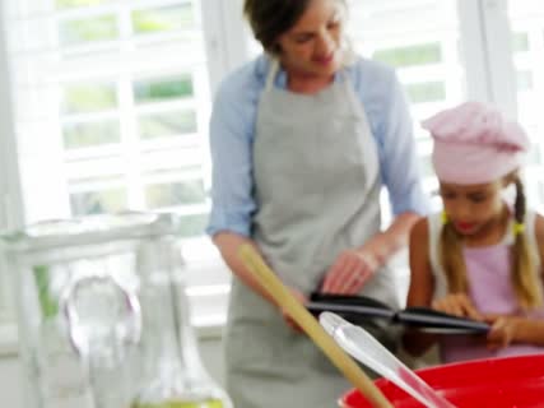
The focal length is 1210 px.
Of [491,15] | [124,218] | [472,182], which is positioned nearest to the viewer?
[124,218]

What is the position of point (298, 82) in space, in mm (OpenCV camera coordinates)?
(41, -187, 1868)

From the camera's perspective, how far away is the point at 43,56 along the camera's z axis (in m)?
3.10

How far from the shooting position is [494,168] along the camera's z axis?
165cm

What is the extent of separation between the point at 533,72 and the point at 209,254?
88 cm

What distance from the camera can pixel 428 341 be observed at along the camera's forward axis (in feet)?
5.49

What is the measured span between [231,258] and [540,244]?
462mm

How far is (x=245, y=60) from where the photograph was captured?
286 centimetres

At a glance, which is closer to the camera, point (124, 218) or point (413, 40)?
point (124, 218)

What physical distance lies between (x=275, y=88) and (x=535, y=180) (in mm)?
1025

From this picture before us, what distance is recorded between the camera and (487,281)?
171 centimetres

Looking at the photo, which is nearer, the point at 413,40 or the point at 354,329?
the point at 354,329

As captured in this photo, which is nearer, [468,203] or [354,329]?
[354,329]

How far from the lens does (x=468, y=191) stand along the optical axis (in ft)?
5.46

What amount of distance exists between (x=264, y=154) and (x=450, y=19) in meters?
1.06

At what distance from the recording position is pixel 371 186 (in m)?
1.81

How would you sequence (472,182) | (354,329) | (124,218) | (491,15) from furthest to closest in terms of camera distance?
(491,15)
(472,182)
(124,218)
(354,329)

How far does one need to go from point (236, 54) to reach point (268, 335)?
1.17 m

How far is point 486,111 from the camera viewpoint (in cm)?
168

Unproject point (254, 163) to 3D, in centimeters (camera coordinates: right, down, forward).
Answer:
(-3, -6, 185)

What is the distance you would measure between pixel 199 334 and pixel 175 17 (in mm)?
860

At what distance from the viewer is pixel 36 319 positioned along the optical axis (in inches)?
30.0

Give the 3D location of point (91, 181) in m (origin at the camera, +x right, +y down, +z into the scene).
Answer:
(-0.45, -0.06, 3.06)
